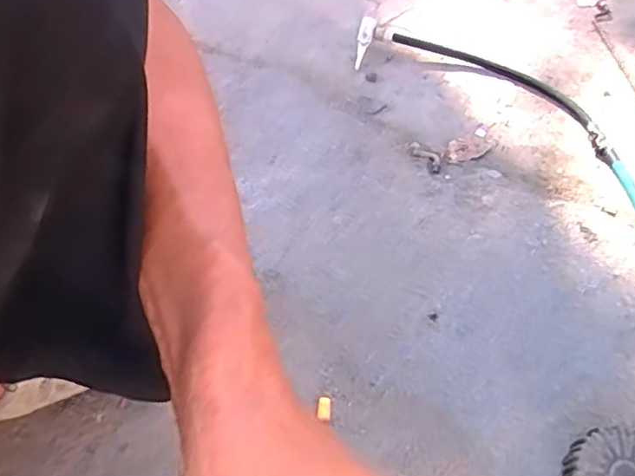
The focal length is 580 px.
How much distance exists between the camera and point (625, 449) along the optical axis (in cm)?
39.1

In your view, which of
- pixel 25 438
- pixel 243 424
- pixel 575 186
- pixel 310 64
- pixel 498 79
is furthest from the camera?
pixel 310 64

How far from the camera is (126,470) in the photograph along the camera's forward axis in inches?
18.65

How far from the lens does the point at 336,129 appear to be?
62.6 cm

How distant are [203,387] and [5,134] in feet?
0.376

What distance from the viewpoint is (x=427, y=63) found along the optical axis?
2.196 ft

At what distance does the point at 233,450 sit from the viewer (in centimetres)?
21.7

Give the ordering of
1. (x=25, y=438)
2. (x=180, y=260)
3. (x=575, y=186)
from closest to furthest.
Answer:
(x=180, y=260) < (x=25, y=438) < (x=575, y=186)

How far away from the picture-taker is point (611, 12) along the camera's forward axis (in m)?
0.683

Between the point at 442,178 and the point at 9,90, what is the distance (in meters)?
0.472

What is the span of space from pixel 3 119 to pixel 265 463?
0.463 ft

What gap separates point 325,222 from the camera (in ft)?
1.850

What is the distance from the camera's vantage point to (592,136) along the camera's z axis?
575mm

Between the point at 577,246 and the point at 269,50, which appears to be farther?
the point at 269,50

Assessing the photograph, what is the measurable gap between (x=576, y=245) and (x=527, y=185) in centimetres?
8.2

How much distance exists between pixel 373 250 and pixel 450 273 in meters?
0.074

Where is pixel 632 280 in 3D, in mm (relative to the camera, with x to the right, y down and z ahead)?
(274, 37, 489)

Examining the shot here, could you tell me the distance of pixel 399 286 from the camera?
519 millimetres

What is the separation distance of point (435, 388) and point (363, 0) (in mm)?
515

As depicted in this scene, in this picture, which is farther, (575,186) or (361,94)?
(361,94)

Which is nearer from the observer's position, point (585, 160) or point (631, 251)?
point (631, 251)

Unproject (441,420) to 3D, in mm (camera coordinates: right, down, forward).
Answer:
(98, 143, 454)

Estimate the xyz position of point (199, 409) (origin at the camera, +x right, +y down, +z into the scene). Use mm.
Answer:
(-44, 65, 228)
